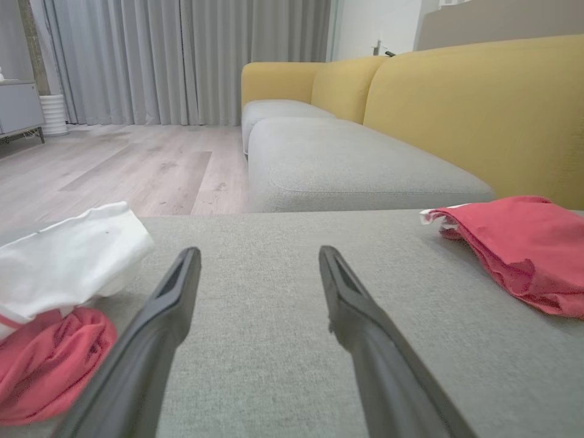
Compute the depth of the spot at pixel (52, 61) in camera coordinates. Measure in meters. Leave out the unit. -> 2.888
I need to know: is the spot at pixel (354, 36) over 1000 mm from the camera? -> Yes
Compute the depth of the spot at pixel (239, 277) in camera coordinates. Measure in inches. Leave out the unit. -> 11.0
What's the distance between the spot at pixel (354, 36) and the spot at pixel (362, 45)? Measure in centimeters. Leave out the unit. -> 22.2
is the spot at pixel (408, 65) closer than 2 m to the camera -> Yes
